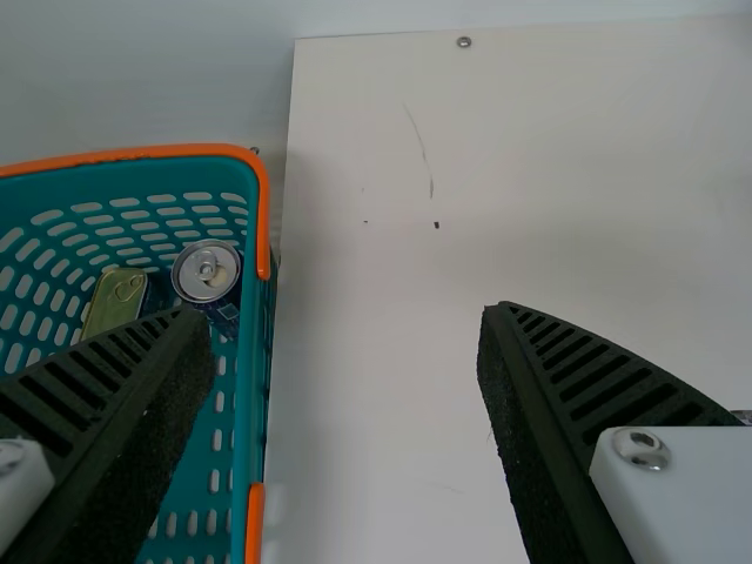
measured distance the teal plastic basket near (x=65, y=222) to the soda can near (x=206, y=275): 17 cm
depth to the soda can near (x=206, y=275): 35 cm
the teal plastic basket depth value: 41 cm
